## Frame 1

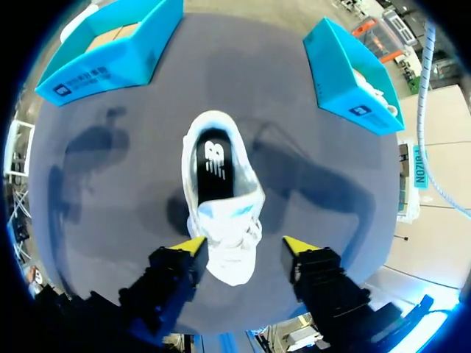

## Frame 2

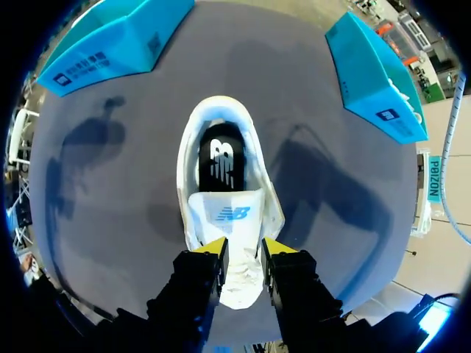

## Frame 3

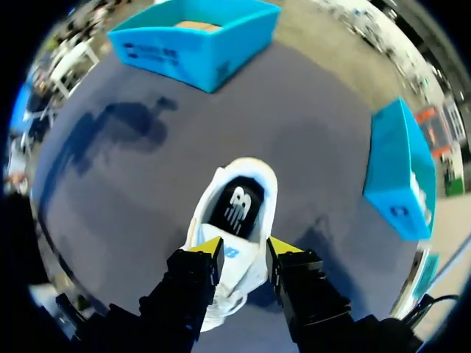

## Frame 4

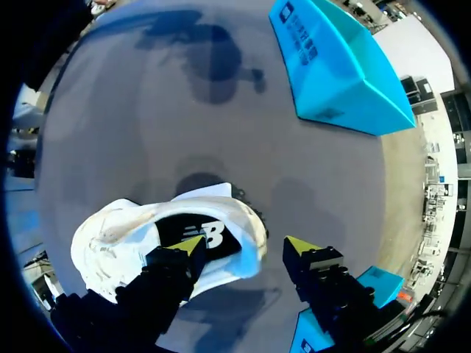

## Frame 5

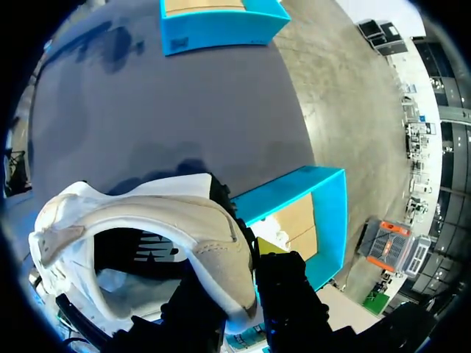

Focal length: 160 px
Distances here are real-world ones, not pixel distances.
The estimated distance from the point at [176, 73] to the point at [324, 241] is 674 millimeters.
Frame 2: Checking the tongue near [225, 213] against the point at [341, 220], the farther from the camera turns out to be the point at [341, 220].
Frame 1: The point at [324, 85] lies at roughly 306 millimeters from the camera.
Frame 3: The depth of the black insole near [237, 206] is 205 millimeters.
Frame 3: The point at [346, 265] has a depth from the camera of 265 millimeters.
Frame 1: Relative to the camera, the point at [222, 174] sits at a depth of 234 millimeters.
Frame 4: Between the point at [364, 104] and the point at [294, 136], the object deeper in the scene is the point at [294, 136].
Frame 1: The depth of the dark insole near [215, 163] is 231 millimeters.
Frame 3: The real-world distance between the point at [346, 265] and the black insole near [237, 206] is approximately 301 millimeters.
